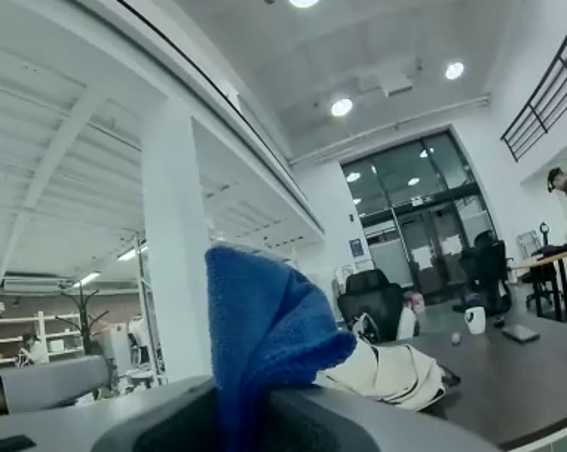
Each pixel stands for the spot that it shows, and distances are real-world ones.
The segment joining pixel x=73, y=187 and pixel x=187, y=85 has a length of 1.62 m.
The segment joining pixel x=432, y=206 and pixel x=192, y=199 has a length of 6.29 m.
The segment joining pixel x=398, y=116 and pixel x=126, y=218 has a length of 6.77 m.
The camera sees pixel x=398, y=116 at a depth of 5.79 m.
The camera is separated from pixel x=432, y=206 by 5.60 m.
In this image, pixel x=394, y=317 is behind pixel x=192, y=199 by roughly 0.49 m.
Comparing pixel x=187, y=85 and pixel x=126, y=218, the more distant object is pixel x=126, y=218.
